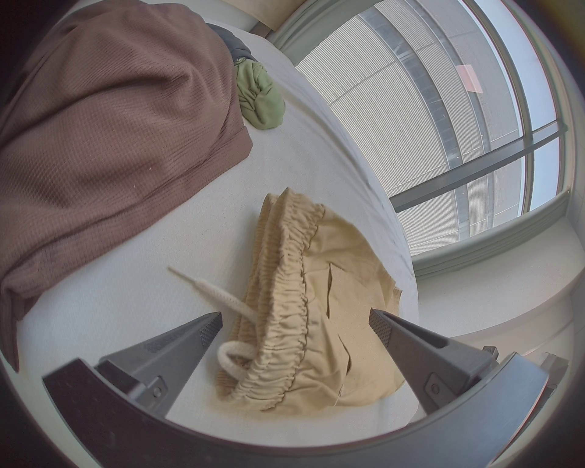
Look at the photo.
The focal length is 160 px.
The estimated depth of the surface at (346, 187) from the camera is three hundred fifty-six millimetres.
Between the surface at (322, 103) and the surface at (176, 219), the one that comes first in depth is the surface at (176, 219).
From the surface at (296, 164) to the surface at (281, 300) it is two hundred seven millimetres.
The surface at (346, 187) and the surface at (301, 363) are three hundred sixty-one millimetres apart.
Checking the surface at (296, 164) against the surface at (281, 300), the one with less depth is the surface at (281, 300).
